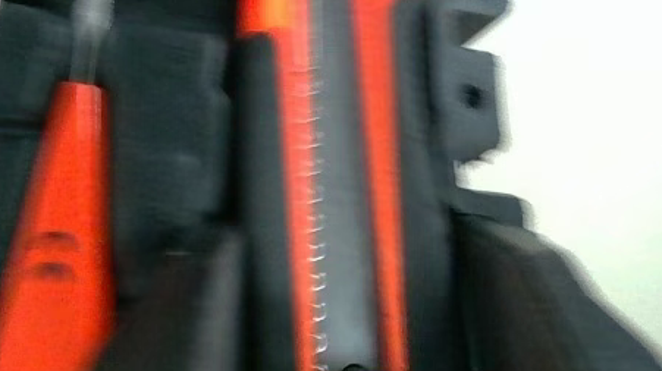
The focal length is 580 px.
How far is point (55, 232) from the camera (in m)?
0.083
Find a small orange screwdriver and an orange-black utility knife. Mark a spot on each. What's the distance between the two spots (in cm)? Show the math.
Small orange screwdriver: pixel (43, 333), depth ≈ 7.9 cm
Orange-black utility knife: pixel (345, 219), depth ≈ 9.6 cm
Gap across the image ≈ 4.5 cm
Depth gap = 9.6 − 7.9 = 1.7 cm
Total distance = √(gap across the image² + depth gap²) = √(4.5² + 1.7²) = 4.8 cm
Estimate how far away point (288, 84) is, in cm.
10.1
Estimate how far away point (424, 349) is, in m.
0.092
